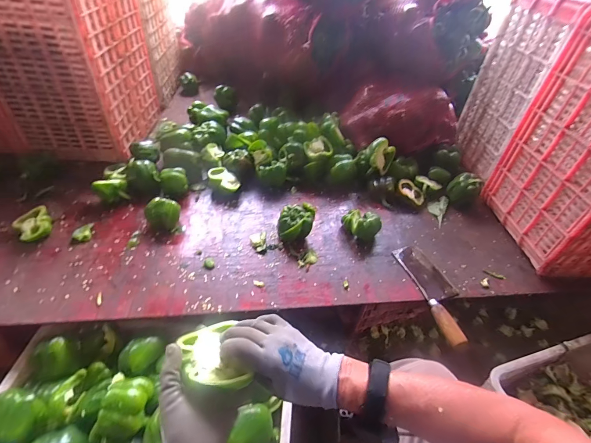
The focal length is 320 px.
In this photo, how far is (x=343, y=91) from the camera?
4.213 feet

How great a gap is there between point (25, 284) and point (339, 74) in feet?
3.807

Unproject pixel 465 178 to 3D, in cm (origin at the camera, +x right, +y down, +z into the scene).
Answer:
(47.7, -12.0, 91.2)

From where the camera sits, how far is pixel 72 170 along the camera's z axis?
94.9cm

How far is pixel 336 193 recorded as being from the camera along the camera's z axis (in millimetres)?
998

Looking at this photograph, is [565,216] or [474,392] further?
[565,216]

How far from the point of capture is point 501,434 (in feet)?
1.069

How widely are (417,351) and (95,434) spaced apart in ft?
2.681

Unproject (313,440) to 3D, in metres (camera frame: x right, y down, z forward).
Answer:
(0.044, 0.532, 0.789)

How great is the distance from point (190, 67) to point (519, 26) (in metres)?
1.271

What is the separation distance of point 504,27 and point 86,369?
1.407 meters

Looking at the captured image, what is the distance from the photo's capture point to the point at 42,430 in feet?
1.756

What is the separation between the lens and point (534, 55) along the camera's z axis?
0.866 m

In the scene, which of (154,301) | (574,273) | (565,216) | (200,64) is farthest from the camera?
(200,64)

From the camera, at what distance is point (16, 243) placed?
0.724m

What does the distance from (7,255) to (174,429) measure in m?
0.632

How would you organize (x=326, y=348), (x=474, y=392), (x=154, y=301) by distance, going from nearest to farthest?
1. (x=474, y=392)
2. (x=154, y=301)
3. (x=326, y=348)

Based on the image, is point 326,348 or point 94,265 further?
point 326,348

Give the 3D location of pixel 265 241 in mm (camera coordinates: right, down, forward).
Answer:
(-72, 49, 793)

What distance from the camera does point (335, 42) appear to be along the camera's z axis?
3.889 feet

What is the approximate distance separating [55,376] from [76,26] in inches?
29.07

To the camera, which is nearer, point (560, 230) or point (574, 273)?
point (560, 230)

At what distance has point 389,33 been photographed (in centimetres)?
110.7
